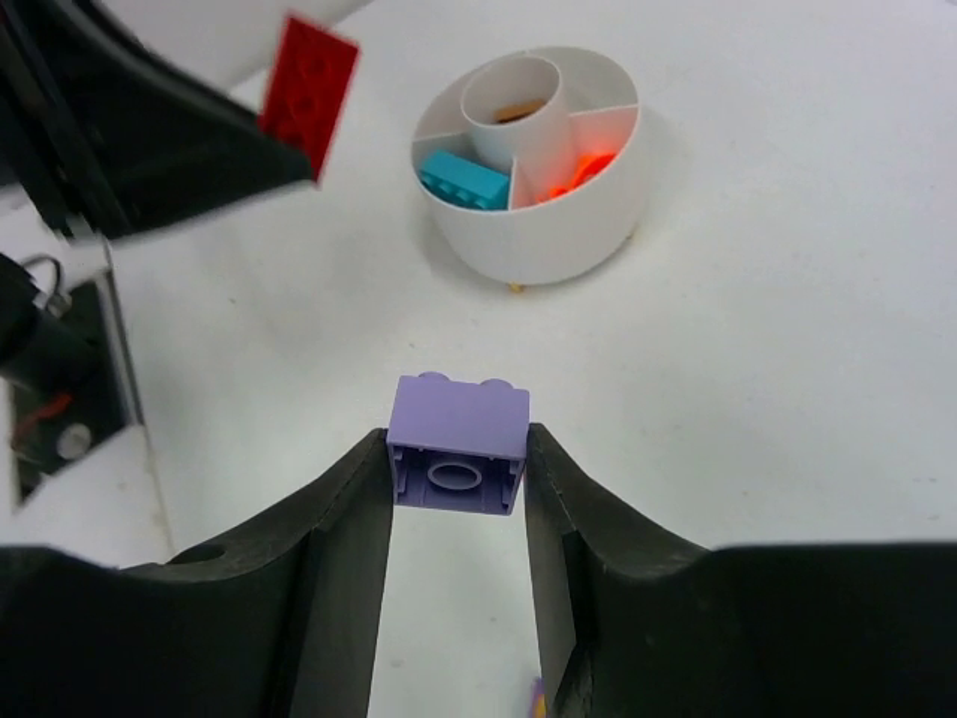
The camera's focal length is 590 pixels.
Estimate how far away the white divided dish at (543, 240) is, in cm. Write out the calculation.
True size ~ 14.2 cm
Opposite edges: (518, 53), (539, 282)
Size in the image = sqrt((539 - 518)**2 + (282 - 53)**2) = 230 px
Distance = focal length * true size / size in the image = 590 * 14.2 / 230 = 36.4 cm
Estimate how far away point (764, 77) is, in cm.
45.4
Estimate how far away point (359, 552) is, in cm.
9.9
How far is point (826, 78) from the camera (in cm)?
43.6
